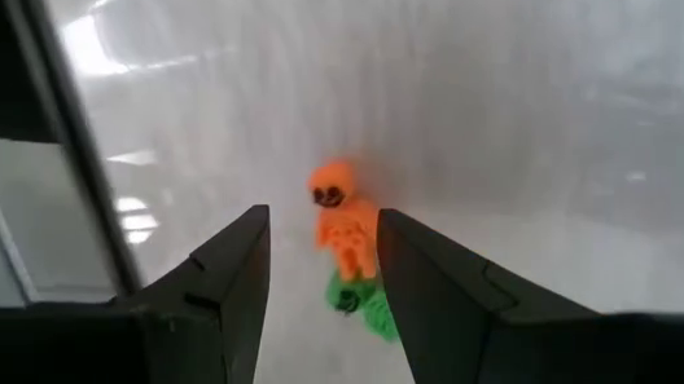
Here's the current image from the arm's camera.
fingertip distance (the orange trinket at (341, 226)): 0.013 m
